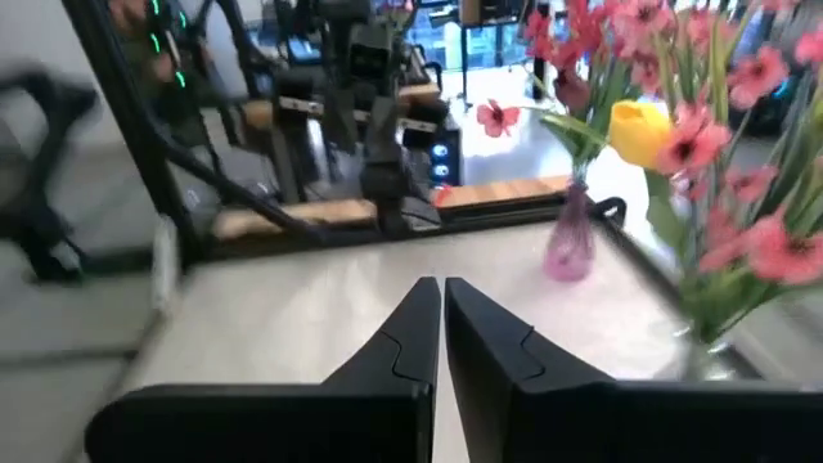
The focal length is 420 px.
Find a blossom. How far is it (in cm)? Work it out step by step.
Location: (498, 117)
Endpoints: (477, 113), (511, 125)
Size in pixels = √((511 - 477)² + (125 - 113)²) = 36 px
True size ≈ 2.9 cm
Distance from the camera = focal length · true size / size in pixels = 420 · 2.9 / 36 = 33.8 cm
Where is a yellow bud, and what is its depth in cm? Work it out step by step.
Location: (641, 124)
Endpoints: (628, 162), (646, 103)
Size in pixels = √((646 - 628)² + (162 - 103)²) = 62 px
True size ≈ 3.5 cm
Distance from the camera = focal length · true size / size in pixels = 420 · 3.5 / 62 = 23.7 cm
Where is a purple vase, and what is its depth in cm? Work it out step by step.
Location: (570, 251)
Endpoints: (556, 227), (592, 236)
Size in pixels = √((592 - 556)² + (236 - 227)²) = 37 px
True size ≈ 5.6 cm
Distance from the camera = focal length · true size / size in pixels = 420 · 5.6 / 37 = 63.6 cm
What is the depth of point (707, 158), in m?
0.23
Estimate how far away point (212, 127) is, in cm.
180.5
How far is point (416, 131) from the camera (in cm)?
47.7
